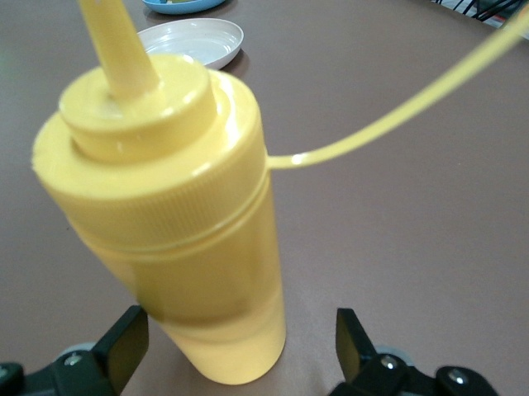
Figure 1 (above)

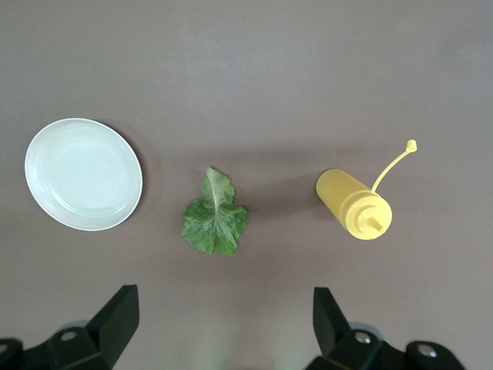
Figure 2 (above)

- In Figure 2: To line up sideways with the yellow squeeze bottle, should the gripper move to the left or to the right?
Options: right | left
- right
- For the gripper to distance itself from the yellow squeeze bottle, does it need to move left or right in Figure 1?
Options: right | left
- right
